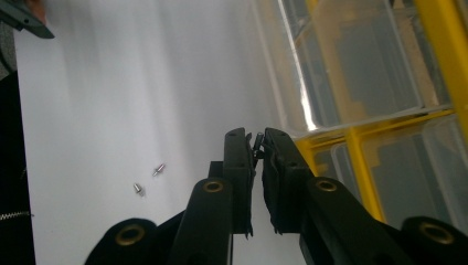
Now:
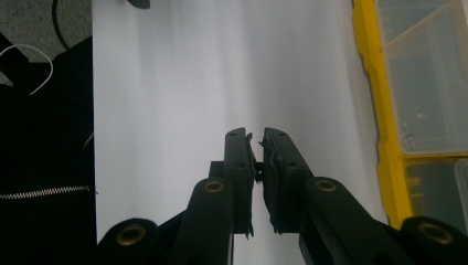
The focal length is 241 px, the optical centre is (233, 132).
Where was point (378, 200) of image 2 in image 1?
hidden
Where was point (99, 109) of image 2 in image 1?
[30, 137]
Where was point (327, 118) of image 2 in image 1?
[245, 122]
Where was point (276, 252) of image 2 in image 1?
hidden
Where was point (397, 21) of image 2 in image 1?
[286, 36]
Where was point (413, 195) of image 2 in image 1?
hidden
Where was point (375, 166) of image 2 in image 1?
hidden
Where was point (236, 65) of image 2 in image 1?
[159, 84]
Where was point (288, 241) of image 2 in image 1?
hidden
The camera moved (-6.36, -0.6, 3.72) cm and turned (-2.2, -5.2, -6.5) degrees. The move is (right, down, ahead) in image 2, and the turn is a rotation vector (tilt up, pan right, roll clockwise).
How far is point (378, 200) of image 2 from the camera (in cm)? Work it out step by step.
Match in image 1: hidden, so can't triangulate
Estimated depth ≈ 27.4 cm
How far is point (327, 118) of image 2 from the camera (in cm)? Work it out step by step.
Match in image 1: (245, 122)
Lens distortion: small
Corrected for the turn = (245, 122) rotated by (2.2, 5.2, 6.5) degrees = (269, 115)
Shift in x = 269 - 327 = -58 px
Pixels from centre = 269 - 233 = 36 px
Depth = (focal length · move right - pixels from centre · move ahead) / shift = (241 · (-6.36) - 36 · 3.72) / (-58) = (-1532.76 - 133.92) / (-58) = -1666.68 / (-58) = 28.7 cm
